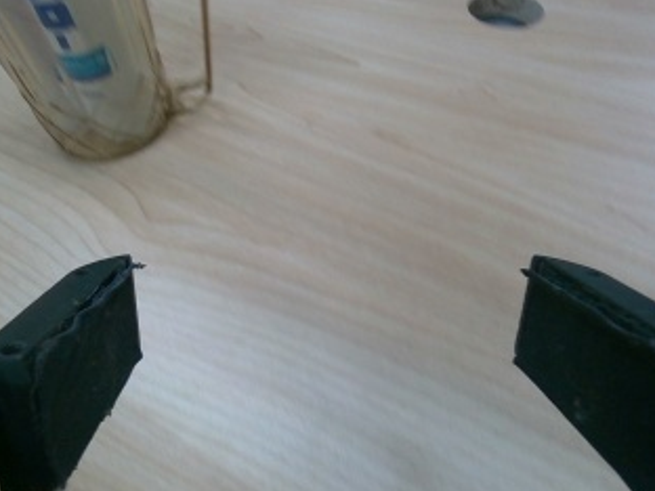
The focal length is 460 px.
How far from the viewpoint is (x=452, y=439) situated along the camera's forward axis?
0.527ft

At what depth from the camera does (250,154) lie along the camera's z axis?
0.241 m

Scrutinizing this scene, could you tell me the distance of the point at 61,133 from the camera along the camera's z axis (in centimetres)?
21.7

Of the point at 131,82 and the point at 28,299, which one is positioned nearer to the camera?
the point at 28,299

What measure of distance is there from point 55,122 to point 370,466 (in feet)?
0.680

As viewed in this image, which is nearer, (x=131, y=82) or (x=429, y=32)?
(x=131, y=82)

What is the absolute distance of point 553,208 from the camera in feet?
0.727

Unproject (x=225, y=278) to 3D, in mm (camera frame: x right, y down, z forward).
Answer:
(-45, 14, 196)

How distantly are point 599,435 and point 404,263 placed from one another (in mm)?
125

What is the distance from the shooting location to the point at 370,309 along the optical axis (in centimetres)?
18.9

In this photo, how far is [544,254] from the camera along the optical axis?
0.206m

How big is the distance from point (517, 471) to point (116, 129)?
231 millimetres

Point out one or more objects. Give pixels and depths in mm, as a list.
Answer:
- cup (82, 74): 196 mm

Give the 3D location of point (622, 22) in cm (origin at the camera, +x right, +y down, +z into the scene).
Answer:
(18.9, -14.4, 31.2)

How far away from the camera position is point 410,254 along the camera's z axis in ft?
0.673

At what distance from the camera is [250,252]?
204 millimetres

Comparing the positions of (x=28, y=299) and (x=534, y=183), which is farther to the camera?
(x=534, y=183)

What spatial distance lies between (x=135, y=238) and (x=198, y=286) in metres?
0.043
